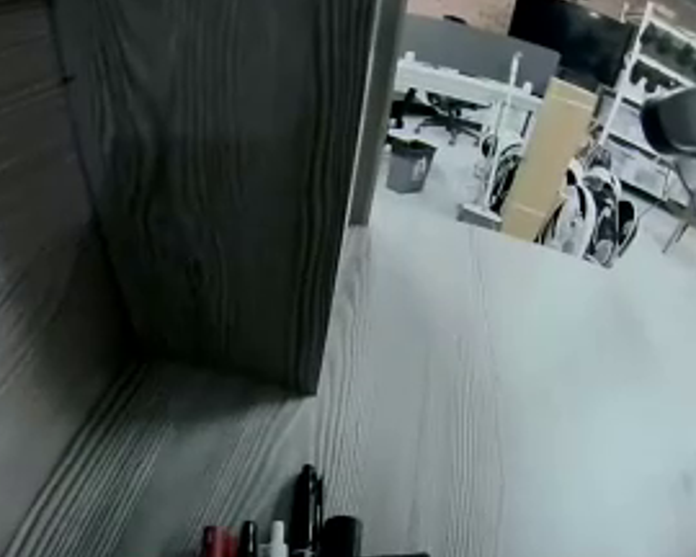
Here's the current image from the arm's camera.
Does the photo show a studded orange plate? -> no
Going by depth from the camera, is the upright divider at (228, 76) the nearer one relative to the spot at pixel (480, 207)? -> yes
